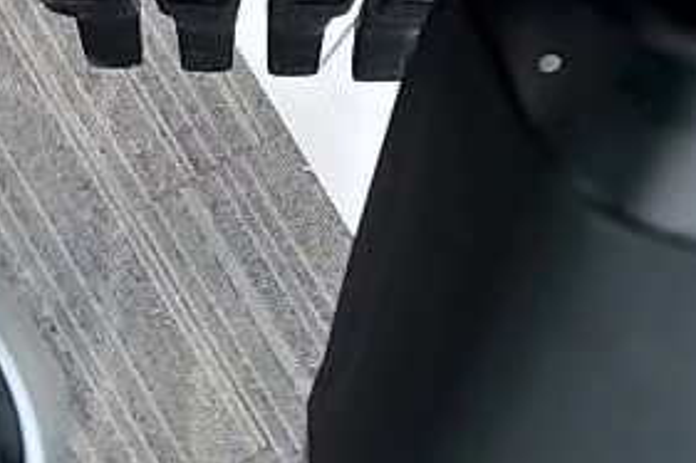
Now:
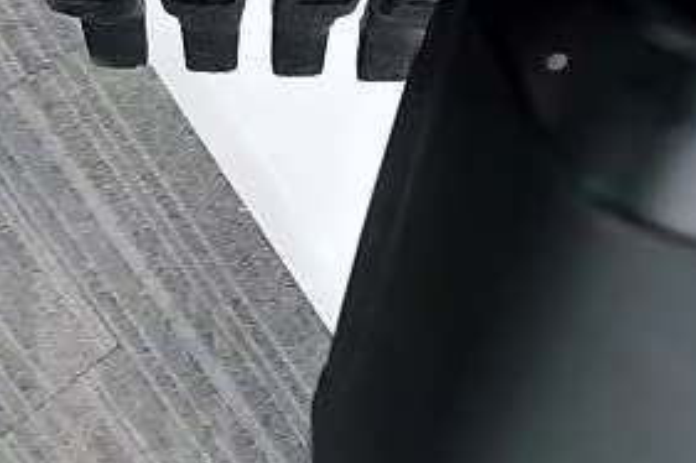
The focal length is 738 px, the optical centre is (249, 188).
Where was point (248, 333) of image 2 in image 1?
hidden
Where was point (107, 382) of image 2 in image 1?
out of view
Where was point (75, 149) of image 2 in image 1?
[236, 247]
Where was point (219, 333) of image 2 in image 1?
hidden
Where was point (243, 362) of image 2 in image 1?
out of view
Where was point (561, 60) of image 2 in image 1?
on the gripper
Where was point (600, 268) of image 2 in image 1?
on the gripper
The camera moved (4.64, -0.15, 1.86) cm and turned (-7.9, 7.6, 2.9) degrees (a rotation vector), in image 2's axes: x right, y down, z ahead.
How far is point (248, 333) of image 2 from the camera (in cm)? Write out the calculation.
Same point in image 1: hidden, so can't triangulate
Estimated depth ≈ 60.3 cm
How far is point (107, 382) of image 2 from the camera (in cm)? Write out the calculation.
Same point in image 1: out of view, so can't triangulate
Estimated depth ≈ 56.5 cm
